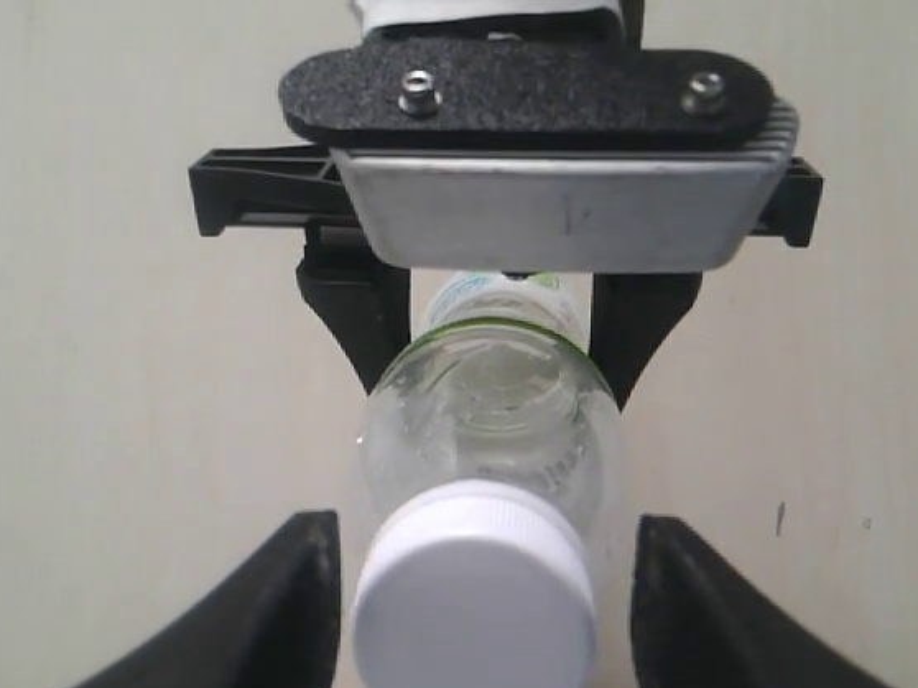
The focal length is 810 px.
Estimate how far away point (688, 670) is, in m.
0.09
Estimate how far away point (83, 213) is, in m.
0.42
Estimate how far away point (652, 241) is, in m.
0.13
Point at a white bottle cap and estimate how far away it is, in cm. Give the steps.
Location: (476, 599)
Edge pixels: (352, 613), (594, 613)
Apparent span = 594 − 352 = 242 px
Physical span ≈ 3.6 cm
Distance from the camera = focal length × physical span ÷ apparent span = 810 × 3.6 ÷ 242 = 12.0 cm
